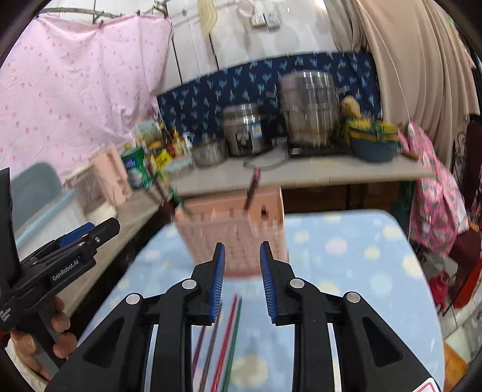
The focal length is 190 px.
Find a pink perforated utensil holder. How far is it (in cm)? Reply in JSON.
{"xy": [220, 219], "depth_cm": 27.6}
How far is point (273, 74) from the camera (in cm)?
87.8
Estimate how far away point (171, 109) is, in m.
1.118
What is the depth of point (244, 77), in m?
0.917
